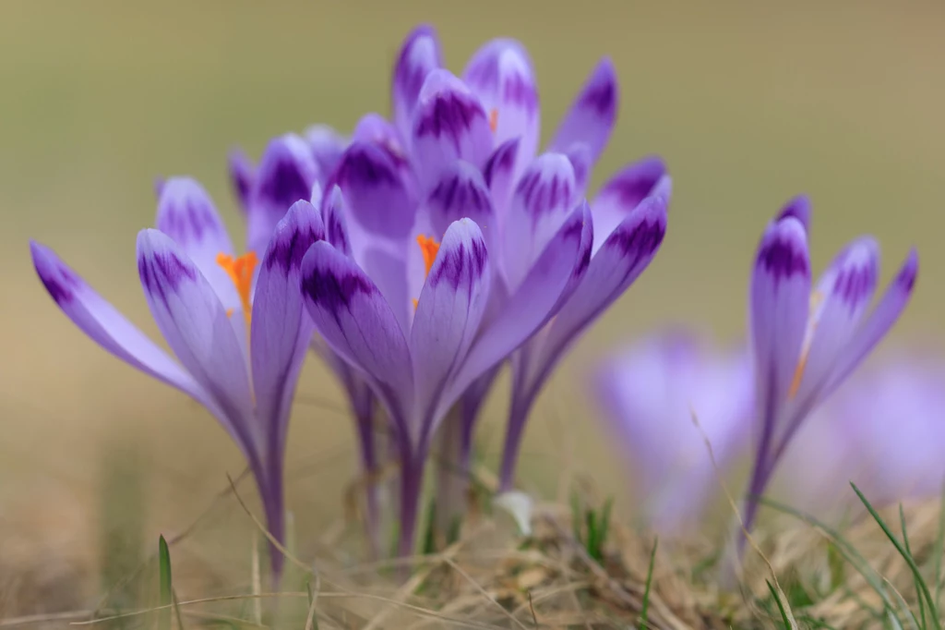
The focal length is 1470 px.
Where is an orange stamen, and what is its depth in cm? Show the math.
Position in the image: (240, 279)
Opposite edges: (236, 257), (247, 332)
Size in the image = sqrt((247 - 236)^2 + (332 - 257)^2) = 76 px
True size ≈ 1.5 cm
Depth = focal length * true size / size in the image = 1470 * 1.5 / 76 = 29.0 cm
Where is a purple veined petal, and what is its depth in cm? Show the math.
Position in the image: (281, 321)
Opposite edges: (270, 464), (295, 202)
Size in the image = sqrt((295 - 270)^2 + (464 - 202)^2) = 263 px
True size ≈ 4.7 cm
Depth = focal length * true size / size in the image = 1470 * 4.7 / 263 = 26.3 cm
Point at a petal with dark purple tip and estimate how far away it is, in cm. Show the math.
Position in the image: (448, 315)
Opposite edges: (424, 432), (471, 221)
Size in the image = sqrt((471 - 424)^2 + (432 - 221)^2) = 216 px
True size ≈ 3.7 cm
Depth = focal length * true size / size in the image = 1470 * 3.7 / 216 = 25.2 cm
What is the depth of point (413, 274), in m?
0.28
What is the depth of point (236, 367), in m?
0.27
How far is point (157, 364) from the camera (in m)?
0.27
